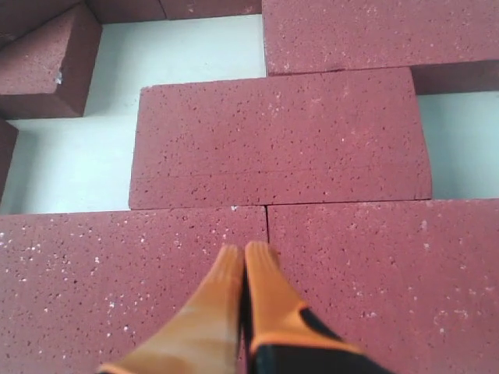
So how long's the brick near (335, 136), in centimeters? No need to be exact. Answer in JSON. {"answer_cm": 23}
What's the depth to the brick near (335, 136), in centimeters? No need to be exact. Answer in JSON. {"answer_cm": 31}
